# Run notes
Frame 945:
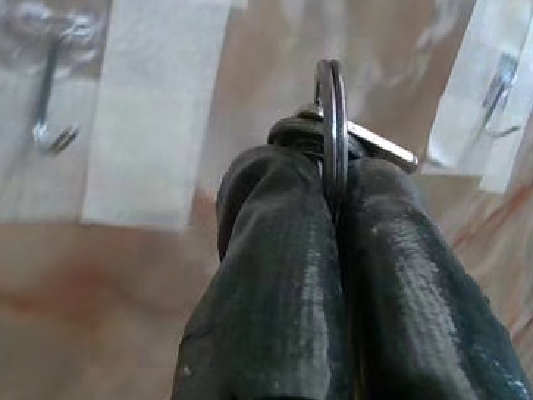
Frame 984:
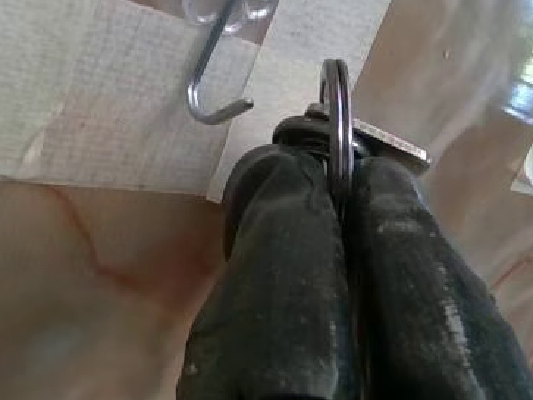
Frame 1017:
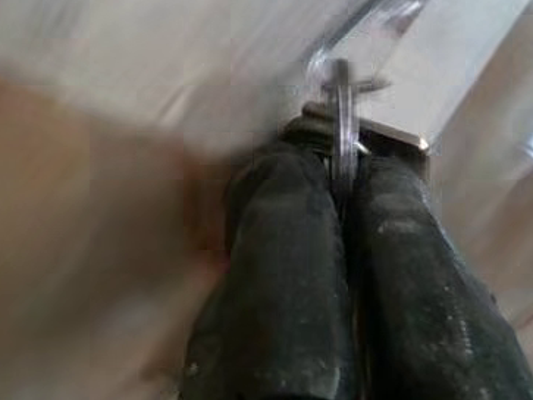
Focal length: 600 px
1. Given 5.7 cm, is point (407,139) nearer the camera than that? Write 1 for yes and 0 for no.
0
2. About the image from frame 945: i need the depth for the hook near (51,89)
12.4 cm
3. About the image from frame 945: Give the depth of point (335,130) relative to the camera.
9.5 cm
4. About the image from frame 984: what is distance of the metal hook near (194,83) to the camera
10.7 cm
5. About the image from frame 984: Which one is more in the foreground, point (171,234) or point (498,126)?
Point (171,234)
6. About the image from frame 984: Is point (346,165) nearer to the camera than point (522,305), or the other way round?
Point (346,165)
